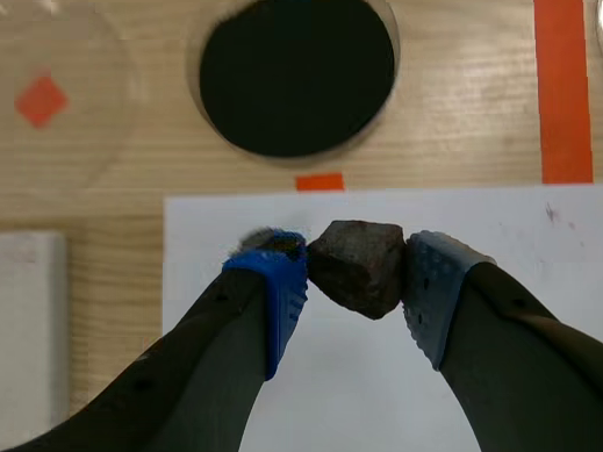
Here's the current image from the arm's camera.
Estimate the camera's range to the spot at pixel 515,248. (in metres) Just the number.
0.181
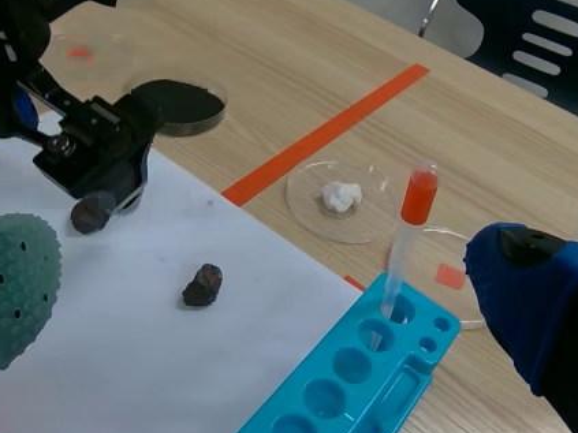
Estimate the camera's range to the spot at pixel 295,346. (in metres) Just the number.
0.331
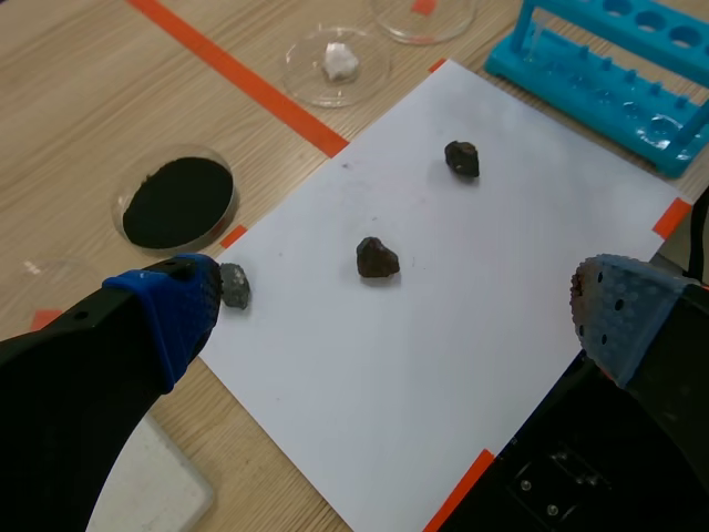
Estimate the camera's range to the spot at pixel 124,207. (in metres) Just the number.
0.314
